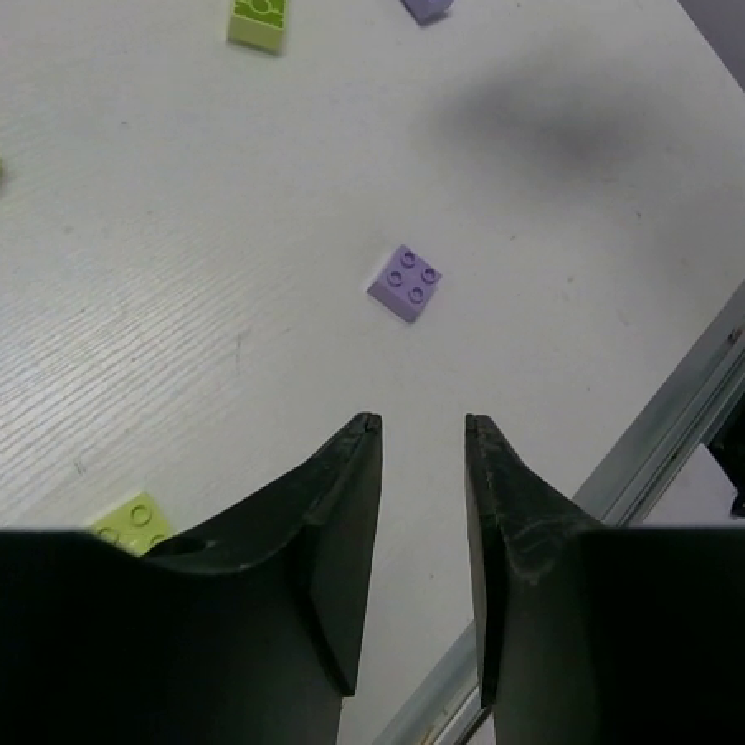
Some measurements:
Prompt: To stop the lavender lego seen at (408, 281) from being pushed sideways into the pale yellow-green plastic brick seen at (256, 10), which side of the lavender lego seen at (408, 281) should a stopper go on, left or right, as the camera sees it?
Response: left

Prompt: Of the two sideways gaps around the pale yellow-green plastic brick seen at (256, 10), is the gap to the left border the larger one?
Response: no

Prompt: If this photo were flipped upside down, would the pale yellow-green plastic brick seen at (256, 10) appear below the lavender lego seen at (408, 281)?
Response: yes

